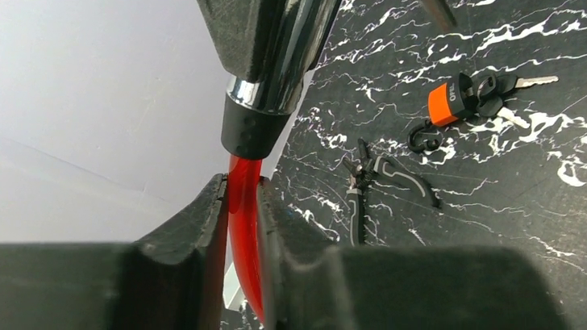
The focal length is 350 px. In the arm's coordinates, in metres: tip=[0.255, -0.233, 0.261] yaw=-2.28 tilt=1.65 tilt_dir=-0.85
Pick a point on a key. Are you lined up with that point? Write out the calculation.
Key: at (491, 108)
Where the gripper would land if lowered vertically: (567, 307)
Gap right in the image ≈ 0.048 m (measured parallel to the ground, though from here the point appears left of the landing spot)
Gap up in the image ≈ 0.167 m
Image right, in the arm's axes = (cos(yaw), sin(yaw)) = (cos(-2.28), sin(-2.28)) = (-0.651, -0.759)
Image up, in the arm's axes = (-sin(yaw), cos(yaw)) = (0.759, -0.651)
Move = gap right * image right + gap up * image up = 0.048 * (-0.651, -0.759) + 0.167 * (0.759, -0.651) = (0.096, -0.145) m
Target = tip + move = (0.255, -0.233) + (0.096, -0.145) = (0.351, -0.378) m
Distance to move = sqrt(0.096^2 + (-0.145)^2) = 0.174 m
Lined up (within 0.02 m)? 0.174 >= 0.02, so no
